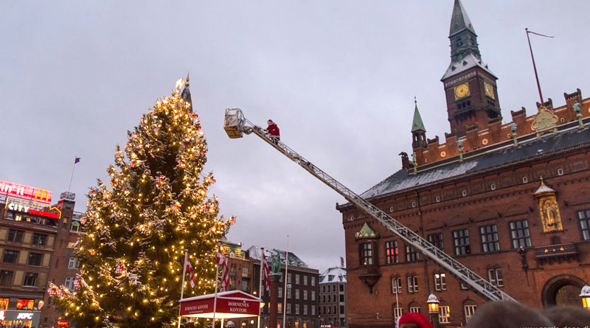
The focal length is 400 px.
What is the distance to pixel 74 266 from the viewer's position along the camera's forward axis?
2266 inches

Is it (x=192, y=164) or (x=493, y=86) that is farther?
(x=493, y=86)

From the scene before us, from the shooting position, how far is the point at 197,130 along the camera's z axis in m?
23.0

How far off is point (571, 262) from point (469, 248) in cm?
801

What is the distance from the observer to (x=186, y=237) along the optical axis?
19516 mm

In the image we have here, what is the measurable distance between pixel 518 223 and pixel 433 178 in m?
10.0

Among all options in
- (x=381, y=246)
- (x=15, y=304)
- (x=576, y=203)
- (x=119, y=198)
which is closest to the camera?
(x=119, y=198)

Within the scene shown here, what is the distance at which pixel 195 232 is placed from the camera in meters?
20.0

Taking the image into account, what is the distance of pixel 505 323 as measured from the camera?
1.75 metres

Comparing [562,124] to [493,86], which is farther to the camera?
[493,86]

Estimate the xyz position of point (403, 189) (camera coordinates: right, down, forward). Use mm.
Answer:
(11350, 2616, 41781)

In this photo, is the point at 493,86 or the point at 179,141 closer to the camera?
the point at 179,141

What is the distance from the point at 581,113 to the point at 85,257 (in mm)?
38310

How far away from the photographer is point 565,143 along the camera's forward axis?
3222 cm

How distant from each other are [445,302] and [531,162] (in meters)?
14.1

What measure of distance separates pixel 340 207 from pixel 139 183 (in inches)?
1201

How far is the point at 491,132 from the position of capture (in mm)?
39844

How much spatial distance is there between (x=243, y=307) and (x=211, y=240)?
18.3 feet

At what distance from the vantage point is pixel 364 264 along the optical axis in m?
43.0

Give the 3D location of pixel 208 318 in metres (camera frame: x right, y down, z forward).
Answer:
(-4.45, 7.95, 20.55)

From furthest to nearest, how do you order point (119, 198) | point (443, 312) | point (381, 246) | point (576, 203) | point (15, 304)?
1. point (15, 304)
2. point (381, 246)
3. point (443, 312)
4. point (576, 203)
5. point (119, 198)

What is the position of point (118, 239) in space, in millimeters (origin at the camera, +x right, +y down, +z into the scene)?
(-8312, 3540, 18844)

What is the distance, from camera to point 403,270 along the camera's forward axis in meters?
39.9
